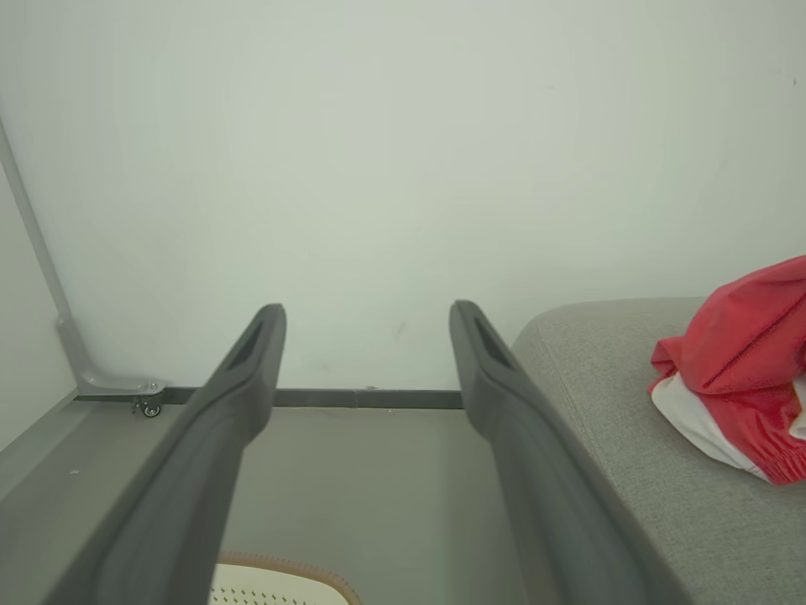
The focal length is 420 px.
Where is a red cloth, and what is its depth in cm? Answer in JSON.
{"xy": [794, 316], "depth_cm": 23.1}
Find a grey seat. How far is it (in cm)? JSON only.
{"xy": [761, 543], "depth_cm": 22.4}
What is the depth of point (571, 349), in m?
0.448
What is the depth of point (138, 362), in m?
0.986
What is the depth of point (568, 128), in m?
0.632
